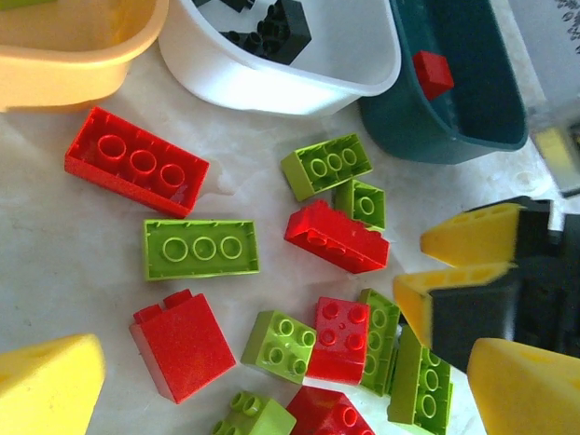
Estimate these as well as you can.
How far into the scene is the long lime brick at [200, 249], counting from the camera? ~0.202 metres.
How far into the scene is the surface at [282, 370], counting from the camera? ~0.198 metres.
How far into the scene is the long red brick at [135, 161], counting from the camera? ~0.187 metres.
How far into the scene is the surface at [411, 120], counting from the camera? ~0.279 metres.
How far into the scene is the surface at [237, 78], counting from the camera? ~0.205 metres.
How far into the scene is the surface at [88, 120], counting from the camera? ~0.174 metres.
